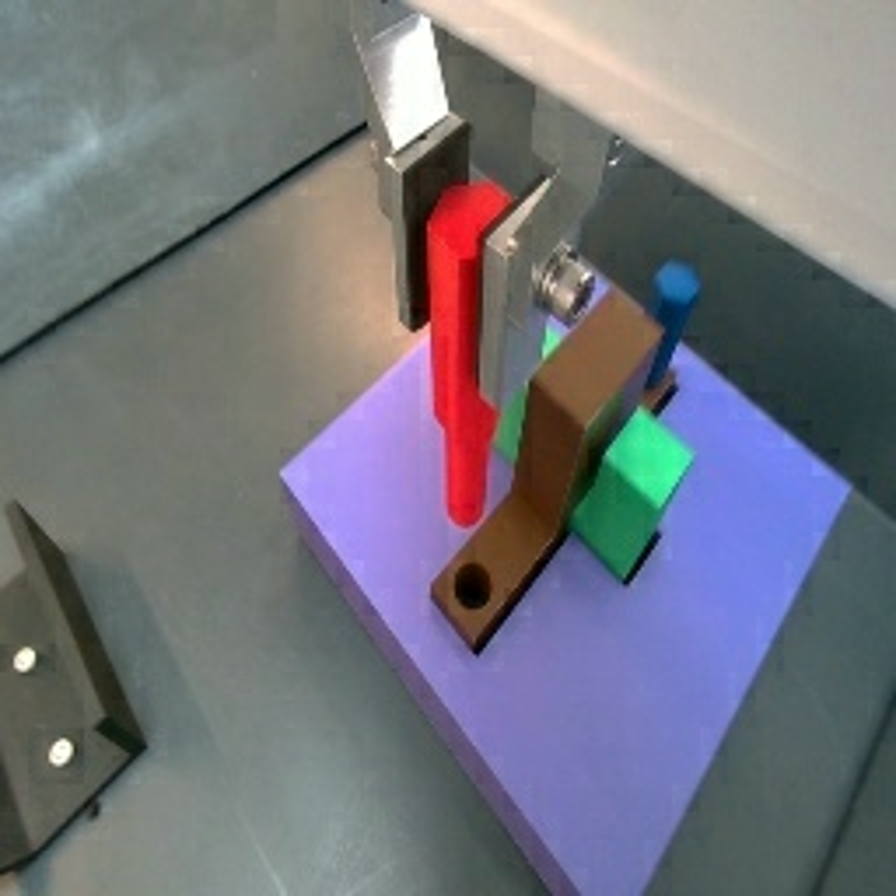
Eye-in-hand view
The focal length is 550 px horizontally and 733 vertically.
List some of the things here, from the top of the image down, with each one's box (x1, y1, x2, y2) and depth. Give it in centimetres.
- brown bracket: [430, 287, 662, 651], 23.4 cm
- green block: [494, 329, 560, 466], 29.9 cm
- purple board: [284, 343, 847, 896], 25.3 cm
- green block: [570, 410, 693, 581], 24.6 cm
- black metal bracket: [0, 504, 144, 872], 29.0 cm

